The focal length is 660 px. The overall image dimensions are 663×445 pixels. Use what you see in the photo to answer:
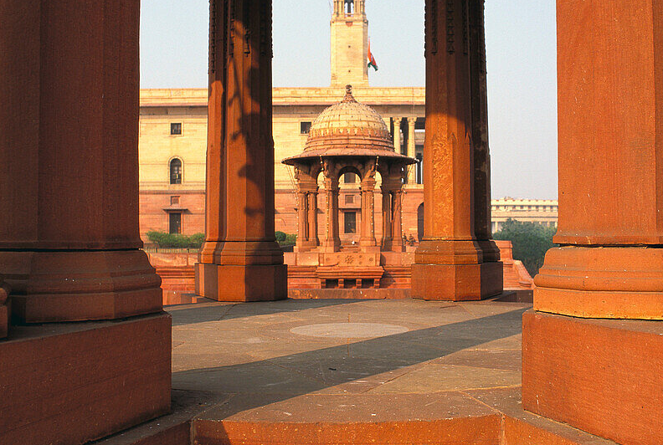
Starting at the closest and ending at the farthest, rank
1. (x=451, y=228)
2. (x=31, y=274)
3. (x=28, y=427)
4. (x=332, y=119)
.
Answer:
1. (x=28, y=427)
2. (x=31, y=274)
3. (x=451, y=228)
4. (x=332, y=119)

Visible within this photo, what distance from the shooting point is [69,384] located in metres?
3.19

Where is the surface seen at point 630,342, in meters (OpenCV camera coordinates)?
(1.40, 0.56, 3.03)

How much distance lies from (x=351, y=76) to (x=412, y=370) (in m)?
71.4

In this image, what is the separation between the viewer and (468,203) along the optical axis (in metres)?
10.5

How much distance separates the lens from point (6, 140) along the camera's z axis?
373 cm

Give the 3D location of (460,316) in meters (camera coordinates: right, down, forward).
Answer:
(1.66, 1.21, 8.41)

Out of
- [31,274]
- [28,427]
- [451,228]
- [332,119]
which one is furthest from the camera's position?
[332,119]

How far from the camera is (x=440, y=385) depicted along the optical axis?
4.36 meters

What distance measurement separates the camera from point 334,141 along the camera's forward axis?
29.8 m

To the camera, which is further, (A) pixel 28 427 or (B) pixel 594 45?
(B) pixel 594 45

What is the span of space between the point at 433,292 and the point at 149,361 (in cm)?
708

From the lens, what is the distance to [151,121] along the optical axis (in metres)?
62.7

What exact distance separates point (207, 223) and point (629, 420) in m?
9.31

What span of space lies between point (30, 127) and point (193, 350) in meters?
2.98

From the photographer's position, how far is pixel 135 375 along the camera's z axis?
3597 mm

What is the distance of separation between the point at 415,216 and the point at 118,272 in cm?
5492

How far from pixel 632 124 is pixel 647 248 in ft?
2.22

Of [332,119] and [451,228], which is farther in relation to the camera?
[332,119]

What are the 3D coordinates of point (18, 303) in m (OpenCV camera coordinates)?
(-1.62, 0.42, 3.52)

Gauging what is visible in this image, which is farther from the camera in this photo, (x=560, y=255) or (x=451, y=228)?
(x=451, y=228)

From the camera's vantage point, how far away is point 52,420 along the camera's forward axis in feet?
10.1

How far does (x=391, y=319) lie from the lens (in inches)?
329
